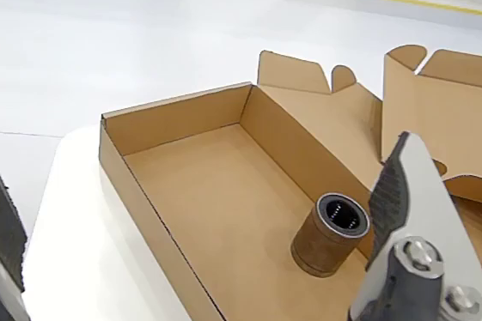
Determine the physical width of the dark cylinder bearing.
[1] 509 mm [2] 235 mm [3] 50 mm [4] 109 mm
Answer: [3] 50 mm
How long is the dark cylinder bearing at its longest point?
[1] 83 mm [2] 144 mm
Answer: [1] 83 mm
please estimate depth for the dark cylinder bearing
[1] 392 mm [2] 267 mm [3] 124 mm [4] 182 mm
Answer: [1] 392 mm
